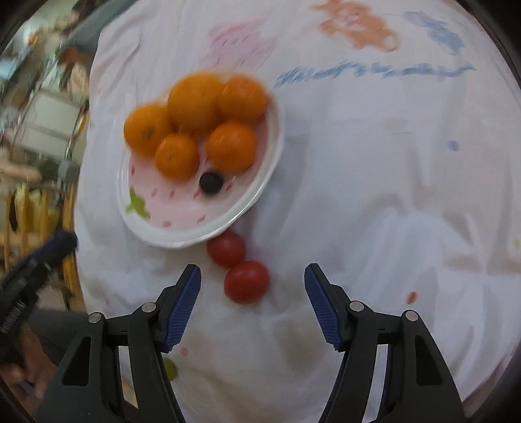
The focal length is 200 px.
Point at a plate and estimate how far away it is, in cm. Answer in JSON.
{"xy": [167, 213], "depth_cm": 19.0}
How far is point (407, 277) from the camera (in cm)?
10.7
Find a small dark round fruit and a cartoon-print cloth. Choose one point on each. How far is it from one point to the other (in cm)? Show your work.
Small dark round fruit: at (210, 182), depth ~ 17.0 cm
Cartoon-print cloth: at (395, 185), depth ~ 12.0 cm
Gap in the image plane ~ 14.2 cm
Depth gap = 17.0 - 12.0 = 5.0 cm
Distance = sqrt(gap in the image plane**2 + depth gap**2) = sqrt(14.2**2 + 5.0**2) = 15.1 cm
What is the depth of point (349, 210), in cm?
13.0
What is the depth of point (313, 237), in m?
0.137
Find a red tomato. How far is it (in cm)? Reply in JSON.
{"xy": [246, 281], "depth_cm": 13.6}
